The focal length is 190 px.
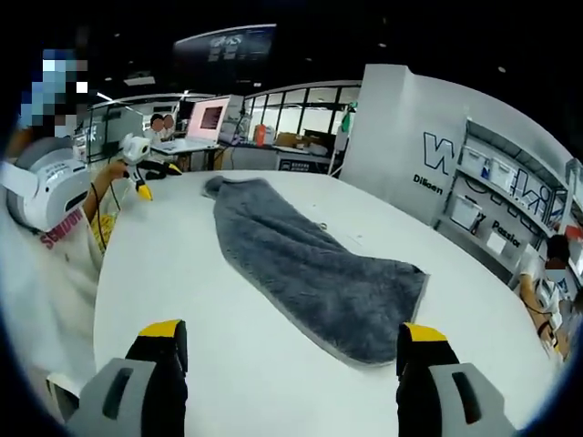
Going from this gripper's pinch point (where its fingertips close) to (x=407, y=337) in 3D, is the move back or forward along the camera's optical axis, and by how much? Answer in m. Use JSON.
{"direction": "back", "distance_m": 0.048}

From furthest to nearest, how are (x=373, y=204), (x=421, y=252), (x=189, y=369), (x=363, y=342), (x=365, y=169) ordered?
(x=365, y=169) → (x=373, y=204) → (x=421, y=252) → (x=363, y=342) → (x=189, y=369)

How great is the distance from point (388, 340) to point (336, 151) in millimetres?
2738

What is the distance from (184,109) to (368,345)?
3.711 m

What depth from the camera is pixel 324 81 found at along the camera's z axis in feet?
10.818

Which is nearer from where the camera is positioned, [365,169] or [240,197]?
[240,197]

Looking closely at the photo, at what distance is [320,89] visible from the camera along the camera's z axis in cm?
352.6

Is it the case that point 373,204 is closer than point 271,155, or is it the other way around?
point 373,204

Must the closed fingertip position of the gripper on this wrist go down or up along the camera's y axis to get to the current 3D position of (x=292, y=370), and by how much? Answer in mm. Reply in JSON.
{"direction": "down", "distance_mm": 99}

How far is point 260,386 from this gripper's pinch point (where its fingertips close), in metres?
0.116

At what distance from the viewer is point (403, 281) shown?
12.22 inches

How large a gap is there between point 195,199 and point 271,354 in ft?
1.607

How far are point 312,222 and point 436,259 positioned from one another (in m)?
0.435

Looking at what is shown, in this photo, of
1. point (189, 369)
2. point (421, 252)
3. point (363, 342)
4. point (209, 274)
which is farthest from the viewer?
point (421, 252)

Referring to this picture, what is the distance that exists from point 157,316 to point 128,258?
0.496 ft

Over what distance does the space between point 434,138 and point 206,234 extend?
9.442 feet

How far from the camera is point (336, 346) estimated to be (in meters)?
0.205

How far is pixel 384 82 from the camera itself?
6.427 feet

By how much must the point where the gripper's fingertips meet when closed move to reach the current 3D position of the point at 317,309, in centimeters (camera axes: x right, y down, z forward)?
(2.4, 5.2, 12.6)

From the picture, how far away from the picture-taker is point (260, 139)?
234.2 cm

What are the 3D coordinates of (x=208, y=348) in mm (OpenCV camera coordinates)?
(-96, 132, 176)

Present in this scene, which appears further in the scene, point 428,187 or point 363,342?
point 428,187

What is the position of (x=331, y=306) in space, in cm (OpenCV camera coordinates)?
(5.7, 10.6, 26.3)

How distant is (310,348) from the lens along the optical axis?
206 mm

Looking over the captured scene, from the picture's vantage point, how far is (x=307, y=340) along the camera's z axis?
217mm

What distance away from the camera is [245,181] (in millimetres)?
706

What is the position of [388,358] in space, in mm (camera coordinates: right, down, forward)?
(127, 165, 191)
